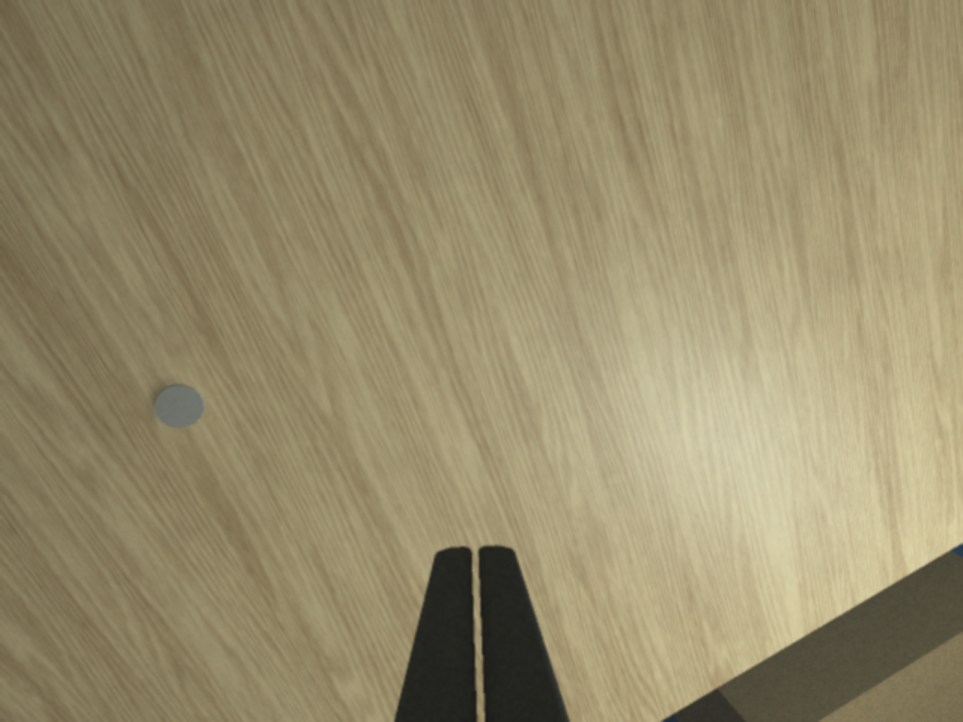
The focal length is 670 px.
How far must you still advance to be level with the coin? Answer: 19.5 cm
How far left or right of the fingertips is the coin? Answer: 14.7 cm left
How far from the camera would you say pixel (586,340) is? Answer: 40.9 cm
aligned with pixel (405,331) within 4 cm? Write 1 for yes and 0 for no. Answer: 0
Give the horizontal offset in the image from the fingertips to pixel (89,316). Answer: 18.0 cm left
how much further does the gripper need to advance to be level with pixel (89,316) Answer: 20.3 cm
how far left-right is pixel (586,340) relative to the hand Answer: 7.4 cm right
